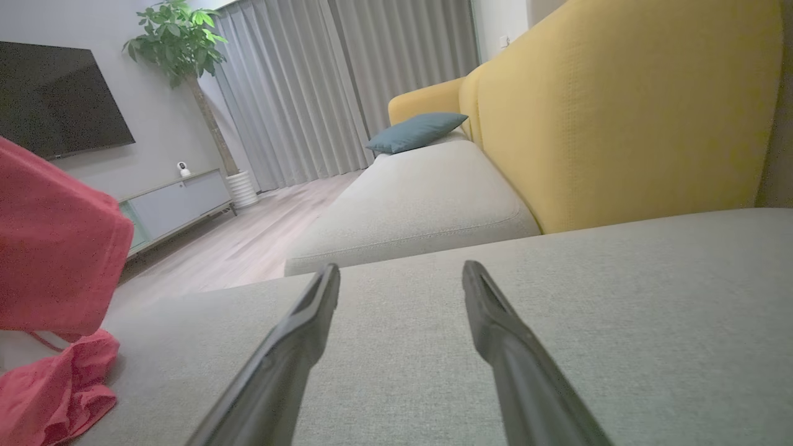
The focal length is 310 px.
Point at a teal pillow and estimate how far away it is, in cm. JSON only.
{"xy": [409, 135], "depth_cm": 162.4}
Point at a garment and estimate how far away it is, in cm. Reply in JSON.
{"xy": [64, 388], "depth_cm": 29.2}
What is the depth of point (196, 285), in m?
1.615
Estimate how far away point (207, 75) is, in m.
3.490
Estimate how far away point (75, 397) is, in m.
0.287
